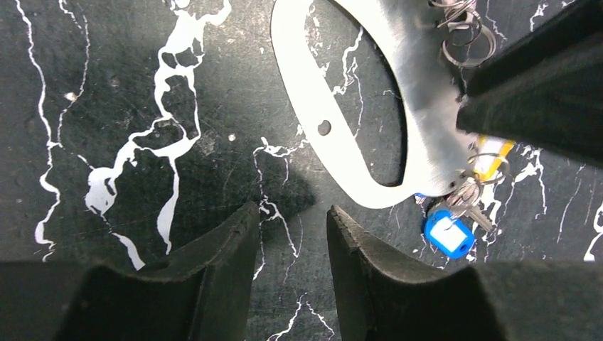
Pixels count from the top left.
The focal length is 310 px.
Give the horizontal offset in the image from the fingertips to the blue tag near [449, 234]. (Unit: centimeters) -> 9.9 cm right.
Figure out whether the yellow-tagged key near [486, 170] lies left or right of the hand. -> Right.
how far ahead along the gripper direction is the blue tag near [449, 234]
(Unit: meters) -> 0.012 m.
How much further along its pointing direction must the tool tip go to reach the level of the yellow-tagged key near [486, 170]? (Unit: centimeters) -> 4.3 cm.
